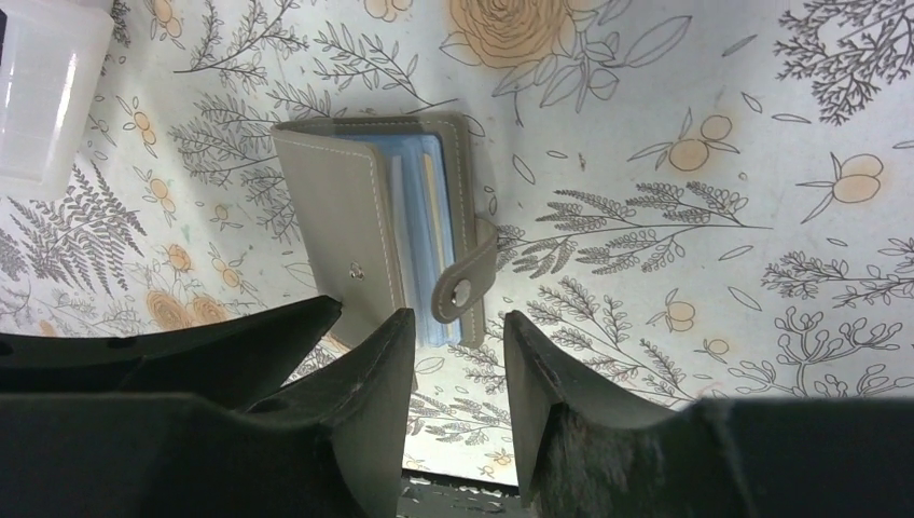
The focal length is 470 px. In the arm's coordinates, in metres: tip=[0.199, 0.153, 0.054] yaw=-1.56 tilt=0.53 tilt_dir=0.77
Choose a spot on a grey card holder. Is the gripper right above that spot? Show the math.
Grey card holder: at (334, 167)
Where the gripper would land: (476, 295)
Offset right in the picture ≈ -0.059 m
Offset up in the picture ≈ 0.038 m
Picture right, in the arm's axes = (cos(yaw), sin(yaw)) = (cos(-1.56), sin(-1.56)) = (0.011, -1.000)
Picture up, in the arm's axes = (-sin(yaw), cos(yaw)) = (1.000, 0.011)
Move = offset right × picture right + offset up × picture up = -0.059 × (0.011, -1.000) + 0.038 × (1.000, 0.011) = (0.037, 0.059) m
New position = tip + move = (0.199, 0.153) + (0.037, 0.059) = (0.236, 0.212) m
Distance to move = √(0.037² + 0.059²) = 0.070 m
Lined up (within 0.02 m)? 0.070 ≥ 0.02, so no
